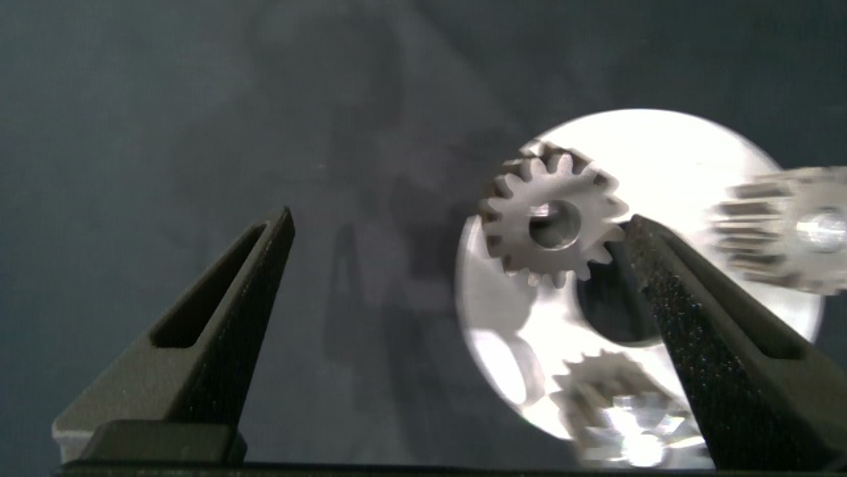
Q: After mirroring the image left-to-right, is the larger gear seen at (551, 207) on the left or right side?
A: left
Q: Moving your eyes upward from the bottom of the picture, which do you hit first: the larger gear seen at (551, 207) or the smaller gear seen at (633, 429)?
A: the smaller gear
